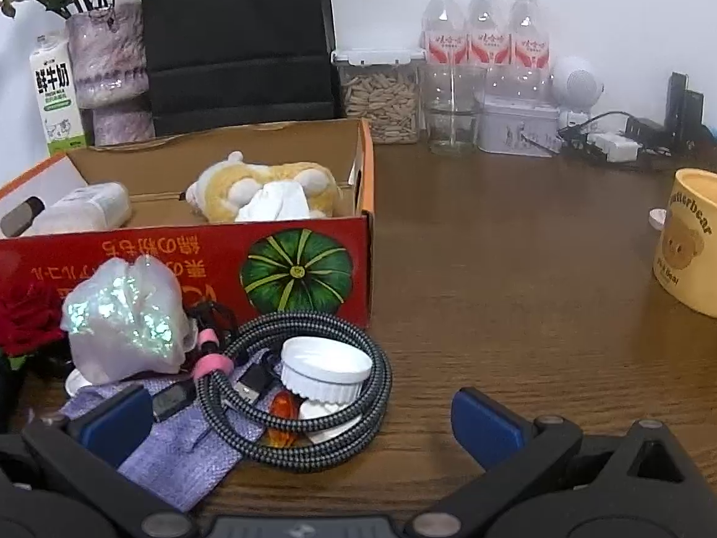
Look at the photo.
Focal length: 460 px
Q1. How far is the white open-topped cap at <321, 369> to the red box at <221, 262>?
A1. They're about 0.08 metres apart.

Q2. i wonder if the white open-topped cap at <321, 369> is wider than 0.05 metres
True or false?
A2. false

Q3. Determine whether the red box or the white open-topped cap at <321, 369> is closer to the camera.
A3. The white open-topped cap, it seems.

